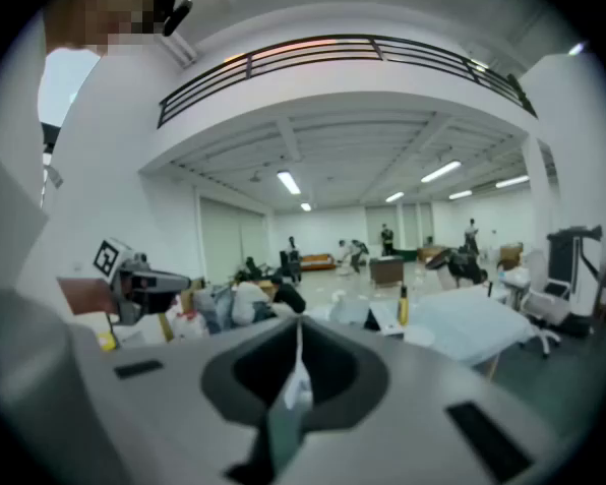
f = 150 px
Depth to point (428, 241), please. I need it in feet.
18.2 ft
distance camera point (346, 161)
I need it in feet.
9.0 ft
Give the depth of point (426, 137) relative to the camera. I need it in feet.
5.2 ft
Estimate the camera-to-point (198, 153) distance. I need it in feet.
6.0 ft
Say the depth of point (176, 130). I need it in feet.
3.9 ft
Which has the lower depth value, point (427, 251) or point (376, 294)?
point (376, 294)
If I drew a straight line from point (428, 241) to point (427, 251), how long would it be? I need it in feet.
3.8 ft
